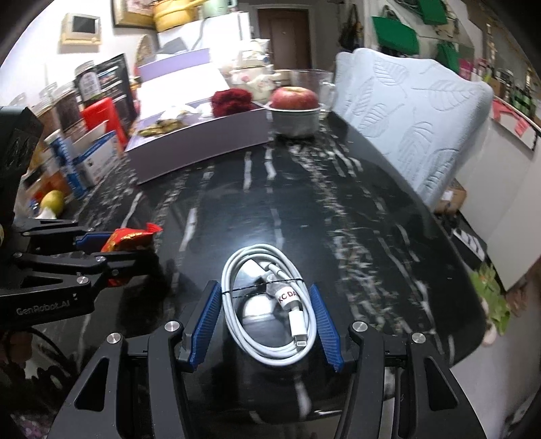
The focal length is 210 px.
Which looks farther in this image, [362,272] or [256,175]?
[256,175]

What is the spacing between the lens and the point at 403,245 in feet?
0.518

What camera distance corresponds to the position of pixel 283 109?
0.876ft

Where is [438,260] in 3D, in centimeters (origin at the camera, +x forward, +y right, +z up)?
(14.3, 15.9, -2.7)

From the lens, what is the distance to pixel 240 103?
0.253m

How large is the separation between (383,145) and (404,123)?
2.99 inches

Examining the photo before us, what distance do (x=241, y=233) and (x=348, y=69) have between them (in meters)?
0.991

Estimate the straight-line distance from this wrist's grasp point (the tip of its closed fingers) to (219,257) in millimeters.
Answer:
56

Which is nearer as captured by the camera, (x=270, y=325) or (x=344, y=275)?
(x=270, y=325)

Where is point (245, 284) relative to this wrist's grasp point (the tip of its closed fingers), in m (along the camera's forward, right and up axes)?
(0.018, -0.016, -0.002)

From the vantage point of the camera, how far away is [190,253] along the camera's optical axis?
0.563 ft

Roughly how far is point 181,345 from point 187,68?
680mm

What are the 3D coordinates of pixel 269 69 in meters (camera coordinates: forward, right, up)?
(0.406, 0.009, 0.404)

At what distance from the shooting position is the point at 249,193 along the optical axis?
22.2 cm

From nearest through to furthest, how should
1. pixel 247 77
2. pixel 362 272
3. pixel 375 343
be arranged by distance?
pixel 375 343 < pixel 362 272 < pixel 247 77

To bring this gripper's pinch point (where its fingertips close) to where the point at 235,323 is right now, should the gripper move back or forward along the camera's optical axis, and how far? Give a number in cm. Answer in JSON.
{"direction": "back", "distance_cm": 2.3}

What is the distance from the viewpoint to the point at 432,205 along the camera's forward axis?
11.65 inches

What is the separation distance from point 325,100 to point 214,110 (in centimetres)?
22.2

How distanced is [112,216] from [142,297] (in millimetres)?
149

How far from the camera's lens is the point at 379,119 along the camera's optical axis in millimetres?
395

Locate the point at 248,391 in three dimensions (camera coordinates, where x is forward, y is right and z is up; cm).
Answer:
(9.7, -1.0, -9.6)

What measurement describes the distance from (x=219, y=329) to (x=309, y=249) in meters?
0.092

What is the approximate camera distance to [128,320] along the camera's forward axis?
0.423 feet

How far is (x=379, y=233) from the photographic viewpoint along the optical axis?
170 mm

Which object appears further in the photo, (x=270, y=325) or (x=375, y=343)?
(x=270, y=325)

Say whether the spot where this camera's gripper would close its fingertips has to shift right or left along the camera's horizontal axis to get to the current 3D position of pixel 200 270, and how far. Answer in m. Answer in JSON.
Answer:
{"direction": "left", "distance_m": 0.054}

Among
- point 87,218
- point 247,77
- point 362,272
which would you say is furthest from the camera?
point 247,77
